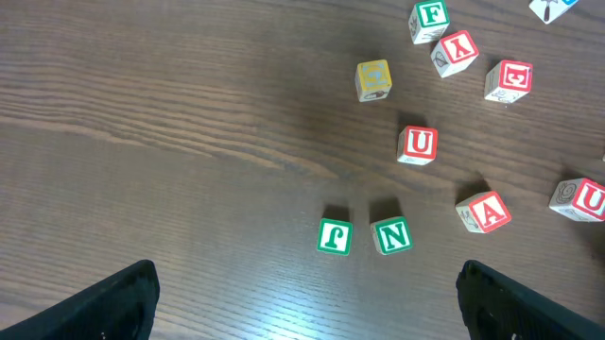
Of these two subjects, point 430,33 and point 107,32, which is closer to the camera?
point 430,33

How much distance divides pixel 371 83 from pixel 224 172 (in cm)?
18.2

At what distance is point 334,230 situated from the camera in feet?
0.943

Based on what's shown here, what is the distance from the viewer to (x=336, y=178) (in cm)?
32.6

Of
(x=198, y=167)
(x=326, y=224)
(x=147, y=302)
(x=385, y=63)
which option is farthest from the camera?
(x=198, y=167)

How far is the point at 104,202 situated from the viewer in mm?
339

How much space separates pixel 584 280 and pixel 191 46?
19.02 inches

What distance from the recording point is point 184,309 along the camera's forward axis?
1.031ft

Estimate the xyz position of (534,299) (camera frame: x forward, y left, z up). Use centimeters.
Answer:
(6.9, -5.2, -2.9)

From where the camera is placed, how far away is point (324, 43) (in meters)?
0.353

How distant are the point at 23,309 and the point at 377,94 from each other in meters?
0.440

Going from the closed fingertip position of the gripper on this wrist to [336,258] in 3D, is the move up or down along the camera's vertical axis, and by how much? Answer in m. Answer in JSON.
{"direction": "down", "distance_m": 0.056}

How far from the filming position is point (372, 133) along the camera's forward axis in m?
0.332

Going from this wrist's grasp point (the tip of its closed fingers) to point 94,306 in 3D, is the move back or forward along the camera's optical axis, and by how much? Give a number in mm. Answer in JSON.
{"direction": "back", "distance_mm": 25}

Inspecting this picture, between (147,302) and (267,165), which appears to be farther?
(267,165)

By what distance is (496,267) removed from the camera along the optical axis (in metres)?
0.301

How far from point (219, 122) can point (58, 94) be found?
0.205 m

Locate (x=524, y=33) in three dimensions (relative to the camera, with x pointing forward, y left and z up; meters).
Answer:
(0.339, -0.245, 0.153)

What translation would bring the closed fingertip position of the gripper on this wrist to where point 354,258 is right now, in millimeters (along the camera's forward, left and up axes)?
(217, -52, -56)

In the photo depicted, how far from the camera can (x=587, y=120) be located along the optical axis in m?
0.318

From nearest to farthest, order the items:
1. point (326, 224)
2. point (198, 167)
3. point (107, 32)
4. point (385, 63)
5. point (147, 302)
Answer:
point (147, 302), point (326, 224), point (385, 63), point (198, 167), point (107, 32)

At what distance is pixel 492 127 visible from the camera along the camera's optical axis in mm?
324

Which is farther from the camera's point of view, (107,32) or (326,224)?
(107,32)

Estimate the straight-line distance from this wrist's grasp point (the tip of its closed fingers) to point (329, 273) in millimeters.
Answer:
229

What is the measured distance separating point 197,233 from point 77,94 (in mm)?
226

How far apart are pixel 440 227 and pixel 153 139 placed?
325mm

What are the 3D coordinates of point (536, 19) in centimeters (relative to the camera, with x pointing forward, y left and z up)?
(34.0, -26.0, 17.0)
